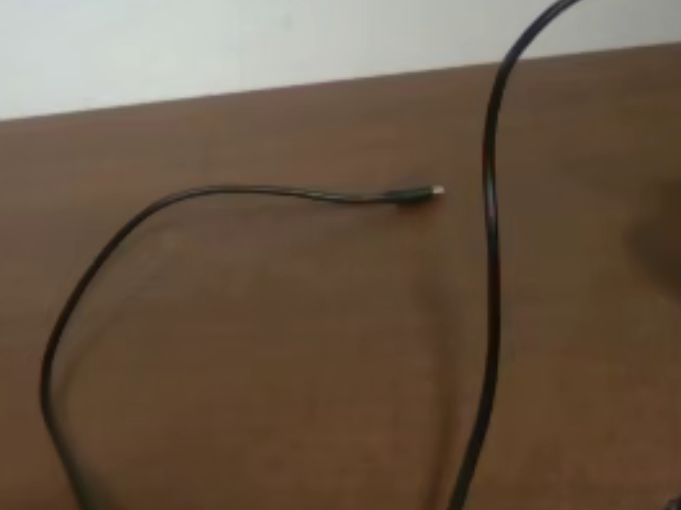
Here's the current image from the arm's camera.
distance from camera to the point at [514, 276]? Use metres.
Around 0.401 metres

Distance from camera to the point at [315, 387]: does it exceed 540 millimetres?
Nope

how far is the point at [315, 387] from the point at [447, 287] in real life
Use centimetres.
Around 8.5 centimetres

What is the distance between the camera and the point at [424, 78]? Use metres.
Around 0.598 metres

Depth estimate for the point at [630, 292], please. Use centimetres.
Around 38.1 centimetres

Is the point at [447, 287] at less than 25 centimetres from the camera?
Nope

